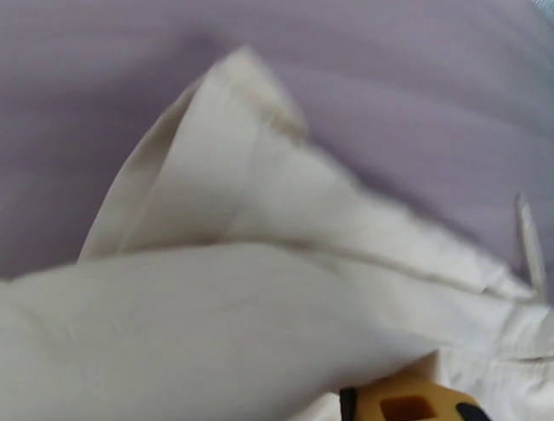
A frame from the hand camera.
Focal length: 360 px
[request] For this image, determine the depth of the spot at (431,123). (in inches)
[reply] It's roughly 6.4 inches from the lens.
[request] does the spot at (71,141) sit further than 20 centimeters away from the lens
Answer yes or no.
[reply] no
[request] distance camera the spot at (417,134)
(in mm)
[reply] About 156 millimeters.
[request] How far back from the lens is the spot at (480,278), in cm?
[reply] It's 15.5 centimeters away.
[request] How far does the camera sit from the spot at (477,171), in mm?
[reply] Roughly 181 millimeters.
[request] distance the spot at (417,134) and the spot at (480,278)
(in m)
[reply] Roughly 0.078 meters.
